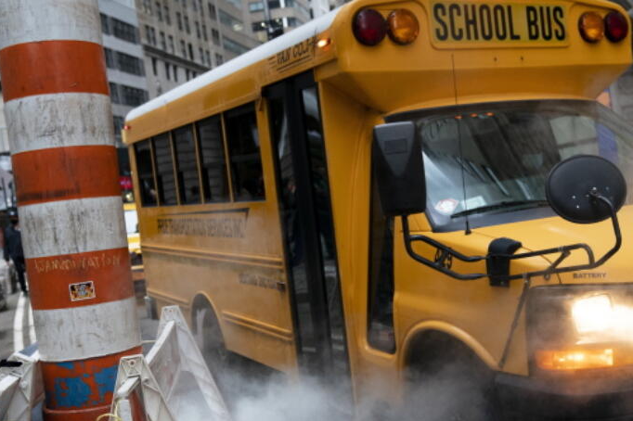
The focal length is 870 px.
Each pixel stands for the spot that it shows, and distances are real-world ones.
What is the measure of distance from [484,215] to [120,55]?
7566 cm

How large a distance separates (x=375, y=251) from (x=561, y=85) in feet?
4.87

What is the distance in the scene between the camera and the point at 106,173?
393 centimetres

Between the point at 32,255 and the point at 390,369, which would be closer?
the point at 32,255

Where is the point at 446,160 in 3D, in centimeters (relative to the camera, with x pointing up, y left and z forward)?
(26, -68, 447)

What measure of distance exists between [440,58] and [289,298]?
2001 millimetres

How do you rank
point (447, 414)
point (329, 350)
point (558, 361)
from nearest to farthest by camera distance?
point (558, 361)
point (447, 414)
point (329, 350)

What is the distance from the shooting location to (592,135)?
15.9 feet

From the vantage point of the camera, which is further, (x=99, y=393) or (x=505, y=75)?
(x=505, y=75)

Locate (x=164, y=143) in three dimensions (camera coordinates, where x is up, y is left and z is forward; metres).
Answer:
(0.61, 1.38, 8.23)

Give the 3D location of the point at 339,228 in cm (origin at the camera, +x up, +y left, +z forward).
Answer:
(-10, -13, 498)

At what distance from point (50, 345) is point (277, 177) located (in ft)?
7.52

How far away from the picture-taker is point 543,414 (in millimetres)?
3407

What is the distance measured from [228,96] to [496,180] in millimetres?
2682

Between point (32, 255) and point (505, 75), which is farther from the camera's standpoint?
point (505, 75)

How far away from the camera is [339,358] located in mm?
5276

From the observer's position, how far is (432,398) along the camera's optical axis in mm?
4374

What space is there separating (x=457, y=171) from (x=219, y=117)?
2.78 m

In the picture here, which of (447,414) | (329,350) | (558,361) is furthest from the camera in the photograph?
(329,350)

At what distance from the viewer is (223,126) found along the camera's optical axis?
669 centimetres

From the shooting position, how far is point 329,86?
4.97 m

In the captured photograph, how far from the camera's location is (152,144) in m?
8.59

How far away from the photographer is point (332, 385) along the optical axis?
213 inches
